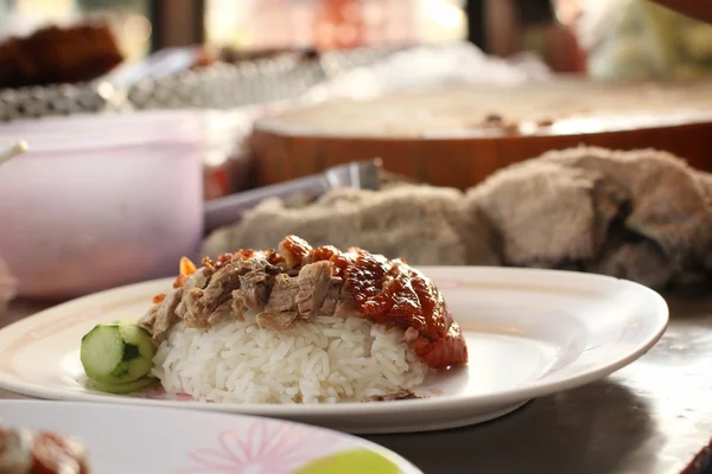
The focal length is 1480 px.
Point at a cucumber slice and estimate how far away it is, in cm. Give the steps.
Pixel: (116, 353)
Edge pixels: (81, 356), (154, 350)
Apparent size = sqrt((154 - 81)**2 + (356 - 350)**2) = 73 px
Actual size ~ 2.9 cm
Depth = focal length * actual size / apparent size = 1480 * 2.9 / 73 = 58.8 cm
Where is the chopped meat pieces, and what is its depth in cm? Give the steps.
Pixel: (313, 295)
Edge pixels: (157, 300), (446, 307)
Apparent size = sqrt((446 - 157)**2 + (307 - 300)**2) = 289 px
Actual size ~ 11.4 cm
Depth = focal length * actual size / apparent size = 1480 * 11.4 / 289 = 58.4 cm
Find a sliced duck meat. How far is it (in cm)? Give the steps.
Pixel: (313, 286)
Edge pixels: (303, 314), (323, 261)
Apparent size = sqrt((323 - 303)**2 + (314 - 261)**2) = 57 px
Actual size ~ 2.2 cm
Depth = focal length * actual size / apparent size = 1480 * 2.2 / 57 = 57.1 cm
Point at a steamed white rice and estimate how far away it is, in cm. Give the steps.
Pixel: (288, 362)
Edge pixels: (156, 364), (421, 362)
Apparent size = sqrt((421 - 156)**2 + (364 - 362)**2) = 265 px
Actual size ~ 10.3 cm
Depth = focal length * actual size / apparent size = 1480 * 10.3 / 265 = 57.5 cm
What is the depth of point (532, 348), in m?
0.629
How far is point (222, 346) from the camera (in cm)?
58.2
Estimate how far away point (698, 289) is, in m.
0.758
